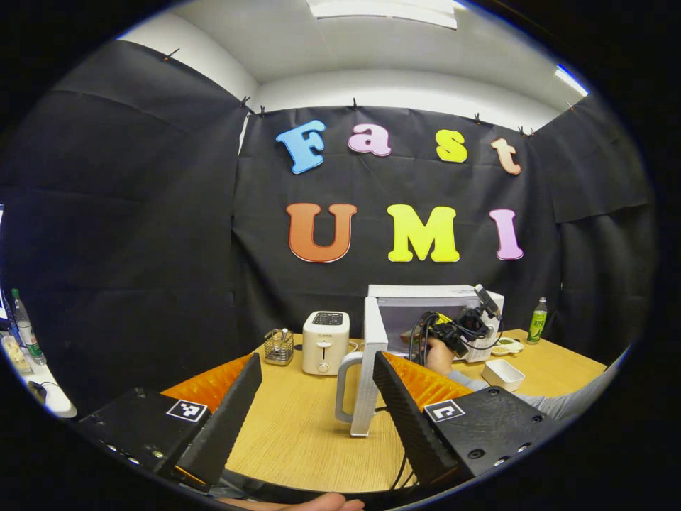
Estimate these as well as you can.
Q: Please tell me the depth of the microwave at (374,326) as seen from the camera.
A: 33.7 cm
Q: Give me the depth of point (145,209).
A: 53.9 cm
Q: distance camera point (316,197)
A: 100.1 cm
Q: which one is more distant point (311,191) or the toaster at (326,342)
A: point (311,191)
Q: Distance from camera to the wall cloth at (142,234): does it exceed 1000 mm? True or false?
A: false
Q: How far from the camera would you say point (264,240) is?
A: 96.4 cm
